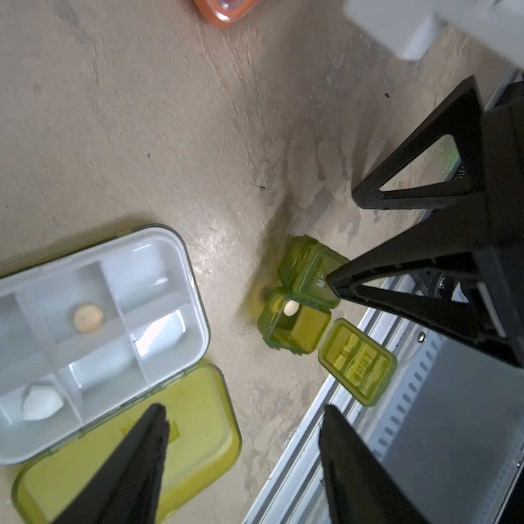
Assuming the lens faces south, is the dark green pillbox seen at [299, 308] west or east of the yellow-green pillbox seen at [199, 408]? Format: JSON
=> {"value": "west"}
When the dark green pillbox seen at [299, 308] is spotted after the yellow-green pillbox seen at [199, 408] during a straight side-to-side glance across the photo, toward which side, left or right, is the glance moving? Format: JSON
=> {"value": "right"}
After mirroring the image left-to-right, which would appear higher, the yellow-green pillbox seen at [199, 408] or the dark green pillbox seen at [299, 308]? Format: JSON
=> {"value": "the dark green pillbox"}
